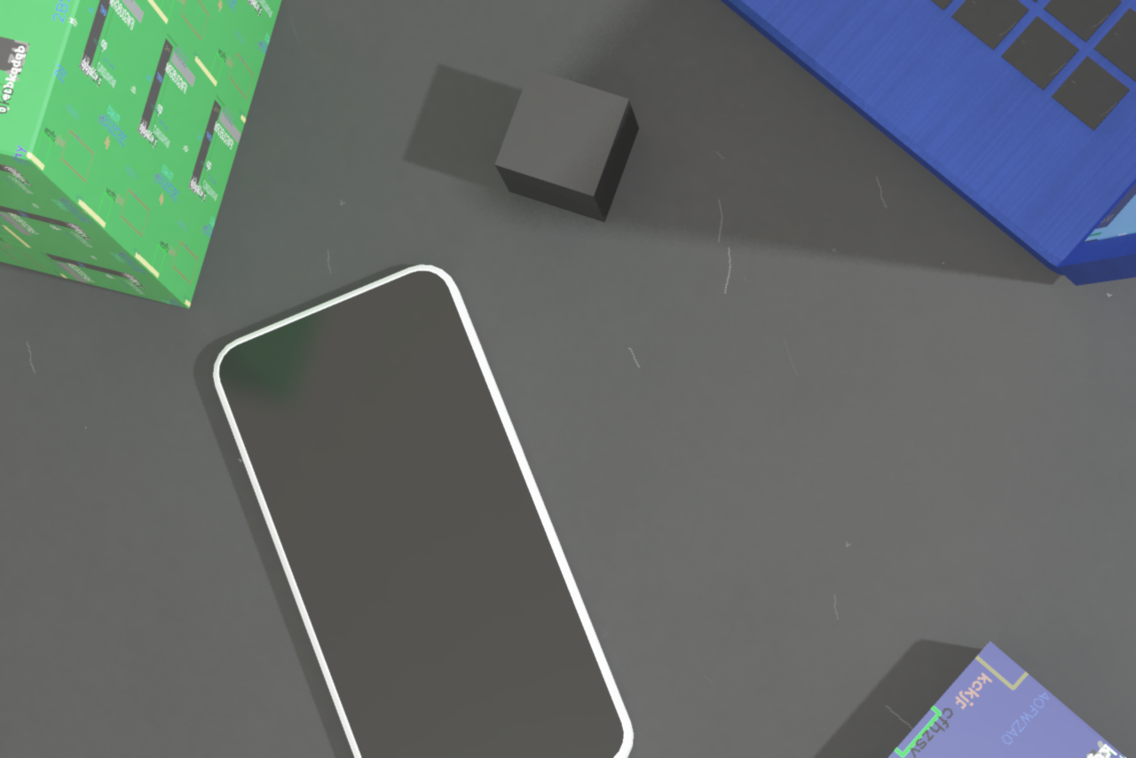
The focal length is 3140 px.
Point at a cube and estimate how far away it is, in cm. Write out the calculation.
Location: (567, 145)
Edges: (548, 203), (586, 86)
Size in pixels = sqrt((586 - 548)**2 + (203 - 86)**2) = 123 px
Real size ~ 3.8 cm
Distance from the camera = focal length * real size / size in pixels = 3140 * 3.8 / 123 = 97.0 cm
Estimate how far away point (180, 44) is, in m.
0.877
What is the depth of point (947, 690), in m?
0.874
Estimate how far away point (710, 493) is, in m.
0.917
